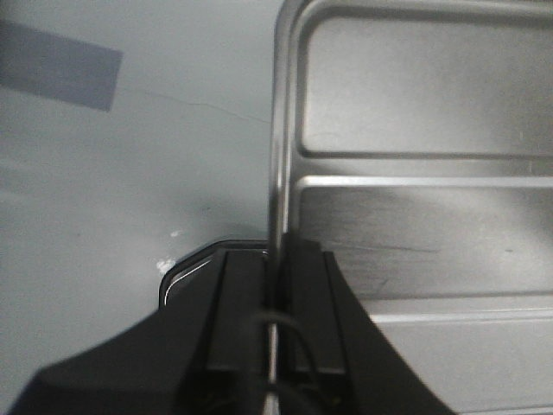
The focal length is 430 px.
From the lens, the spot at pixel column 444, row 327 is about 16.1 cm away.
From the lens, the spot at pixel column 356, row 166 is about 14.1 cm away.
From the lens, the tray at column 423, row 243 is about 15.5 cm away.
From the lens, the spot at pixel column 280, row 359 is about 8.8 cm away.
